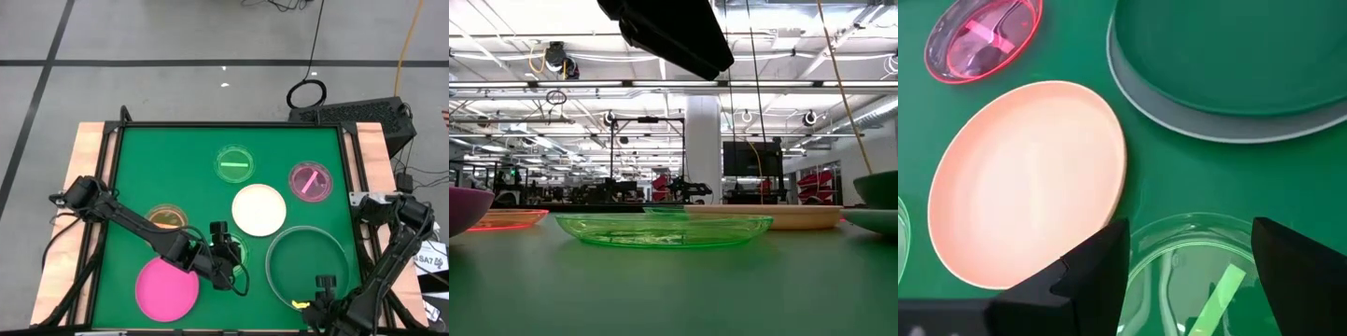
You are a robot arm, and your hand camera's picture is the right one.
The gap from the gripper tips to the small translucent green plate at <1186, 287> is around 4.6 inches.
